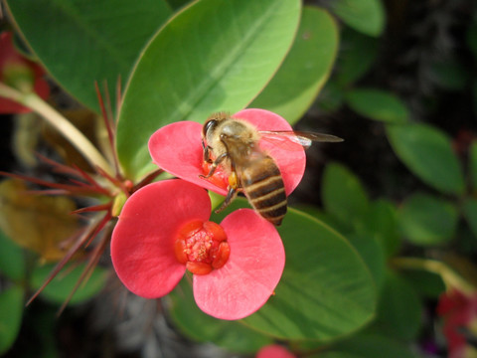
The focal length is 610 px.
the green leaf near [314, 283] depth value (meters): 0.068
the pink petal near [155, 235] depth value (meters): 0.057
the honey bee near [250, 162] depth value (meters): 0.060
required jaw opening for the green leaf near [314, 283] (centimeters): 1.9
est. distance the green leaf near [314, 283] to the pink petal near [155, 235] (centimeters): 2.0
